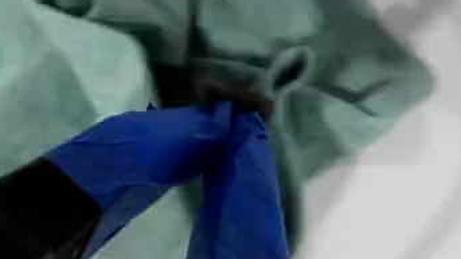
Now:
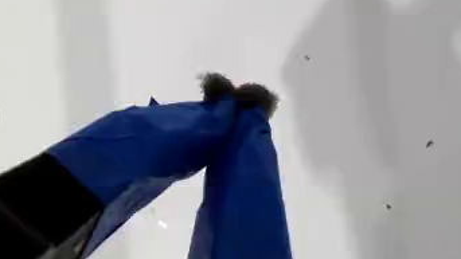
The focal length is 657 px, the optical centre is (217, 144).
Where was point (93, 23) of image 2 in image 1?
out of view
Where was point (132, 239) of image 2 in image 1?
out of view
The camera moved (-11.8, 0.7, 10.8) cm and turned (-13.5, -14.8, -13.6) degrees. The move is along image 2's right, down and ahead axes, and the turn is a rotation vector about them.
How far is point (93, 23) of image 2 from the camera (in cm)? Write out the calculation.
Match in image 1: out of view, so can't triangulate
Estimated depth ≈ 30.1 cm
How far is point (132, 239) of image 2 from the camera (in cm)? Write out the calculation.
Match in image 1: out of view, so can't triangulate
Estimated depth ≈ 31.1 cm
